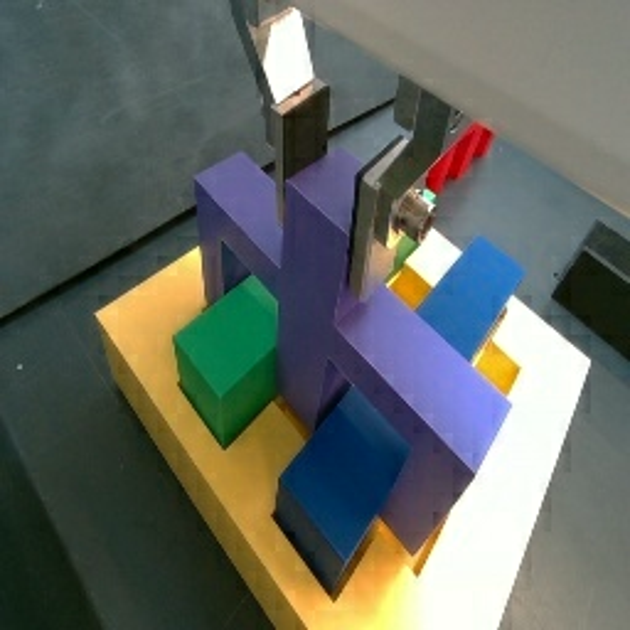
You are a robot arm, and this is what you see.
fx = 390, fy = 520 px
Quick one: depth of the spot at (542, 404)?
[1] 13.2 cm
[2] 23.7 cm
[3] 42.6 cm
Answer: 2
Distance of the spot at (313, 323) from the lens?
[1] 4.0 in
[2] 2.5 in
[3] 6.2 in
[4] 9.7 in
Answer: 3
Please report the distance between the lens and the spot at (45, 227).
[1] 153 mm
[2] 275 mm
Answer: 2
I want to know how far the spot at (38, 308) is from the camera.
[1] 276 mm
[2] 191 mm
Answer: 1
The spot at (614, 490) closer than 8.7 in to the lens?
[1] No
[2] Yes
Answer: 1
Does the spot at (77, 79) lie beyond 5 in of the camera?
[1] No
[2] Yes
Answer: 2
